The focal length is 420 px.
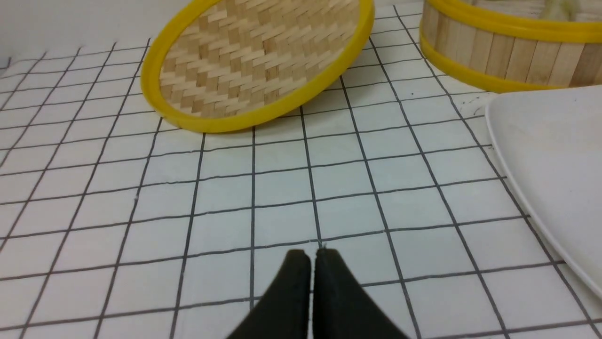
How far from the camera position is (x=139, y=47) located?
1.858ft

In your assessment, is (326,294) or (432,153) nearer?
(326,294)

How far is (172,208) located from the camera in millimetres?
337

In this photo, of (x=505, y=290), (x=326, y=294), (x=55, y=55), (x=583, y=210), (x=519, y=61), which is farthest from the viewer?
(x=55, y=55)

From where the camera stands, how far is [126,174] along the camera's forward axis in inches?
14.70

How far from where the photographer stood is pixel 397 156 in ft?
1.181

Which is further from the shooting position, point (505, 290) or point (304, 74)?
point (304, 74)

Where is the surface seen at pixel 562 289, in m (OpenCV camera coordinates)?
(0.155, 0.069, 0.255)

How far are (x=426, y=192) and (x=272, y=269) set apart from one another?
13.2 centimetres

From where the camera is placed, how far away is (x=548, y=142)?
345mm

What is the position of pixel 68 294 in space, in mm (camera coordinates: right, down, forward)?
(-157, 80, 285)

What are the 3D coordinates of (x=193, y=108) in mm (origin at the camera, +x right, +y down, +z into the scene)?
(-111, -68, 432)

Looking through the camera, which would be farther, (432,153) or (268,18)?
(268,18)

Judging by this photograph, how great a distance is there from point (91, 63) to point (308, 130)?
32.5 centimetres

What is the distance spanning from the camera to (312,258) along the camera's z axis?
0.887ft

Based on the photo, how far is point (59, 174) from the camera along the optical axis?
38.2 centimetres

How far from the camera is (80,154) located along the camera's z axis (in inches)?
15.80

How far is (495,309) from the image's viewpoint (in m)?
0.250

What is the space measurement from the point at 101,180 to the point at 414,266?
0.887 feet

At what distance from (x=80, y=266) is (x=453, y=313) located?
252 millimetres

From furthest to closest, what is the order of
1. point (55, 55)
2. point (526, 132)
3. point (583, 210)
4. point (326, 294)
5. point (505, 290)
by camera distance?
point (55, 55) > point (526, 132) > point (583, 210) > point (505, 290) > point (326, 294)

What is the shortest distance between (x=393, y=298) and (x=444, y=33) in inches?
11.50

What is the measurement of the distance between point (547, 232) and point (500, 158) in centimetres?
7.1
